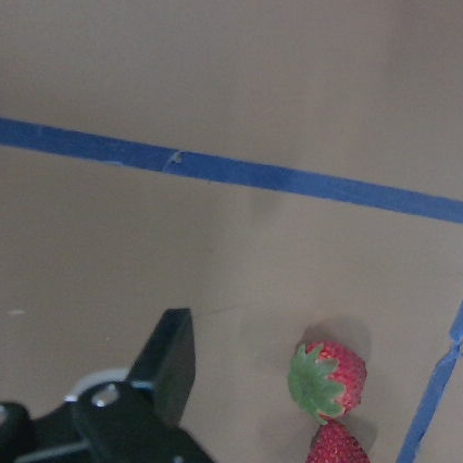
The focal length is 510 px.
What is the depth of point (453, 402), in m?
0.25
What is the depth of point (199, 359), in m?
0.22
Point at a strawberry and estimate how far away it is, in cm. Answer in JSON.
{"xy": [327, 373], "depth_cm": 20.2}
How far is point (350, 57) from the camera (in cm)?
18.2
